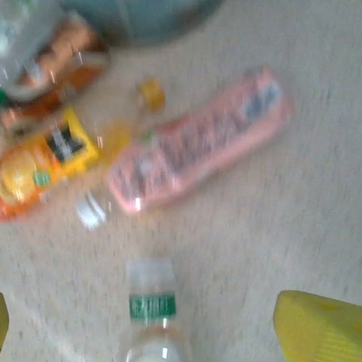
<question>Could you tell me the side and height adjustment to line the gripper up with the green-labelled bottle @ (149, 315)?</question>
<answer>1 centimetre to the right / 12 centimetres down.</answer>
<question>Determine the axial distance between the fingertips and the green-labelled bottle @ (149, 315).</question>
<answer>11 centimetres.</answer>
